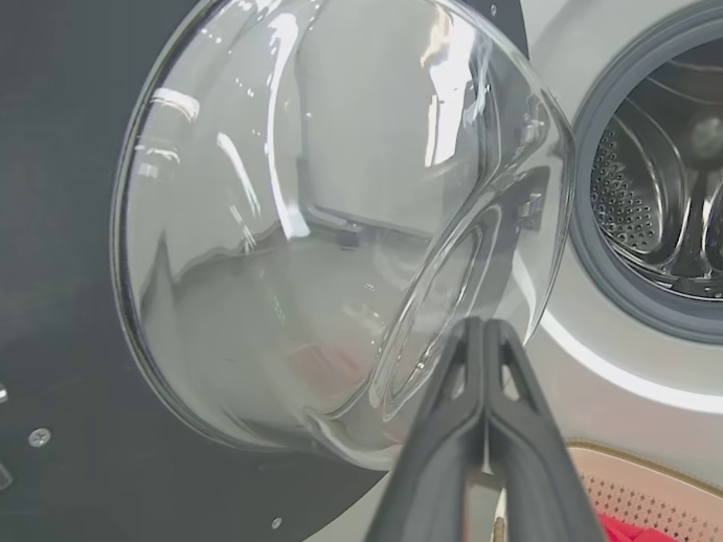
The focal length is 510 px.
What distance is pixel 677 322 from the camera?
48.1 cm

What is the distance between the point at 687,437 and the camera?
1.705 ft

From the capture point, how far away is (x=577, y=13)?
420 millimetres

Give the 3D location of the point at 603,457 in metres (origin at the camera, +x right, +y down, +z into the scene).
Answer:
(0.280, 0.221, 0.554)

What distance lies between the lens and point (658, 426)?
1.704 feet

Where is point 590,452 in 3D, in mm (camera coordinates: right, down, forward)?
(267, 216, 560)

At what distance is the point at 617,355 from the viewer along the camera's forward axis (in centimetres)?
52.0

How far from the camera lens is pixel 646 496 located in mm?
532

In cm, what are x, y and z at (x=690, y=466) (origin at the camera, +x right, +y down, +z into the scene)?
(36.2, 22.0, 50.3)

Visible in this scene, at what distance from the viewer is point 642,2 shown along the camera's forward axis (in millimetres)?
392

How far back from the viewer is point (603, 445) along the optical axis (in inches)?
21.89

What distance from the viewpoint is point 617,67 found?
0.419 metres
